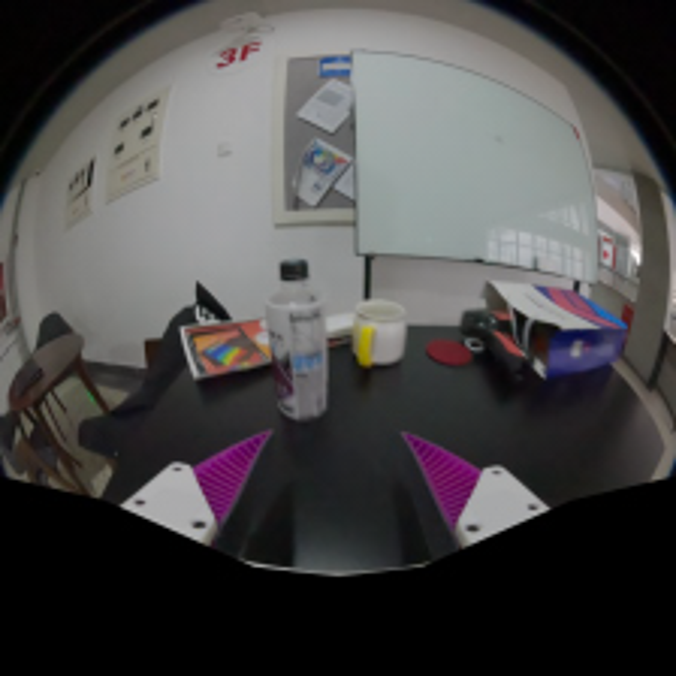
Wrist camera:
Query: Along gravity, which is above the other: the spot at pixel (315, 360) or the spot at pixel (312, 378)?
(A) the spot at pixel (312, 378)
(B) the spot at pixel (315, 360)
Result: (B) the spot at pixel (315, 360)
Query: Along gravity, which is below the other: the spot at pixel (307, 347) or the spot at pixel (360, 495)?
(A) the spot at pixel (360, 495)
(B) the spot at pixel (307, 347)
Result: (A) the spot at pixel (360, 495)
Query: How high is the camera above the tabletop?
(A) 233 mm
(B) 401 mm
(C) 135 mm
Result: (A) 233 mm
